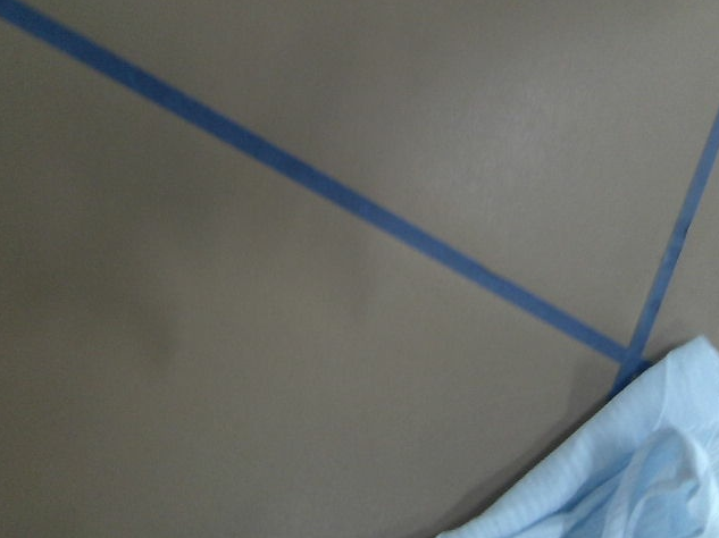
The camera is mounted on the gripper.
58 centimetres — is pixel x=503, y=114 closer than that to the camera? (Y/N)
Y
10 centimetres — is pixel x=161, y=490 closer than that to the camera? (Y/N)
N
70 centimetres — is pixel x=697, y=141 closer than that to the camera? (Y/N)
Y
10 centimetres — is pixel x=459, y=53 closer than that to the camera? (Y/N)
N
